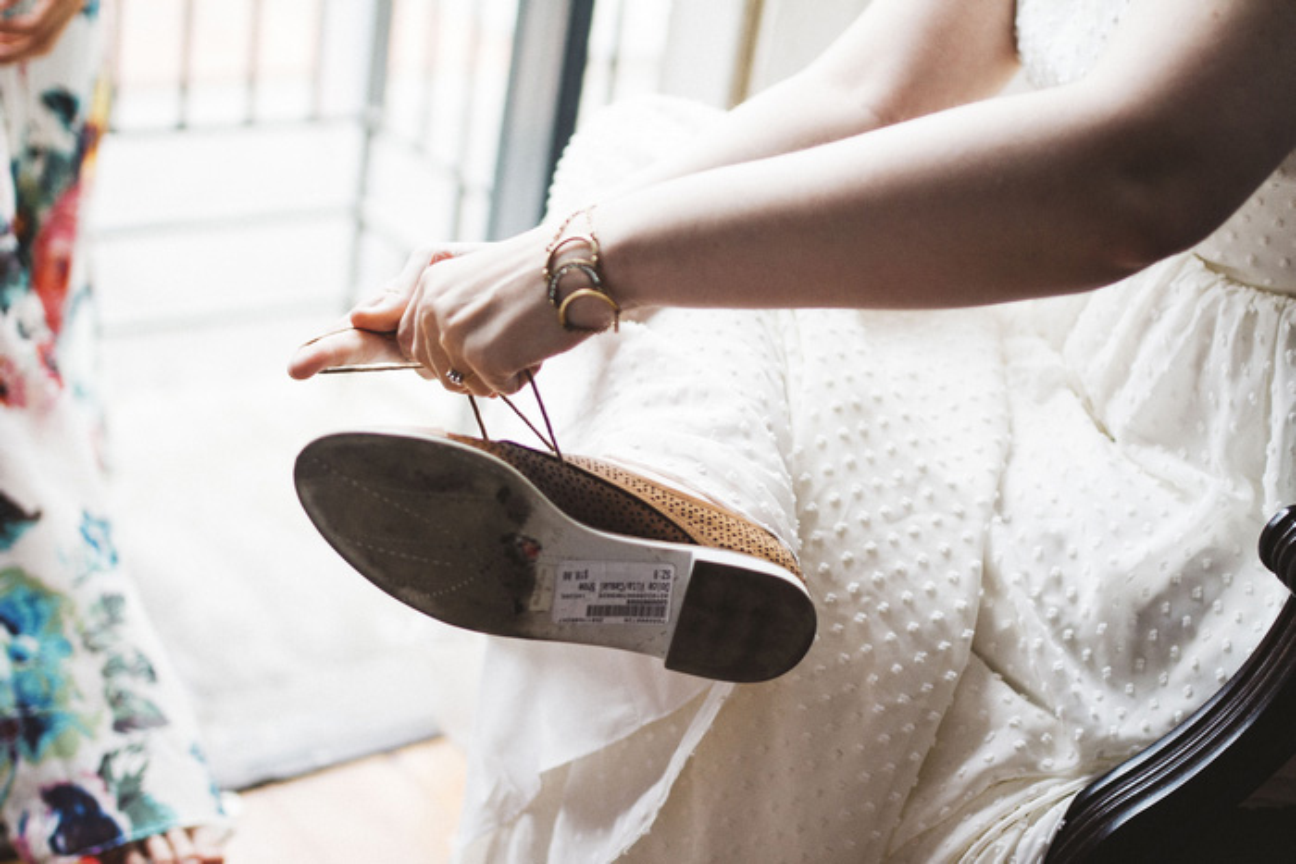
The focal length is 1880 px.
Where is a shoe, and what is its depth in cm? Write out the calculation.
Pixel: (558, 552)
Opposite edges: (295, 474), (813, 622)
Size in the image = sqrt((813 - 295)**2 + (622 - 474)**2) = 539 px
Physical size ~ 26.1 cm
Depth = focal length * physical size / size in the image = 1880 * 26.1 / 539 = 91.0 cm
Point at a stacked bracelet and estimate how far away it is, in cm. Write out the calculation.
Pixel: (576, 269)
Opposite edges: (571, 215), (585, 332)
Size in the image = sqrt((585 - 571)**2 + (332 - 215)**2) = 118 px
Physical size ~ 5.9 cm
Depth = focal length * physical size / size in the image = 1880 * 5.9 / 118 = 94.0 cm
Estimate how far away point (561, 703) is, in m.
0.967
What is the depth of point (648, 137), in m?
1.137
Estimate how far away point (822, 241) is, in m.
0.902
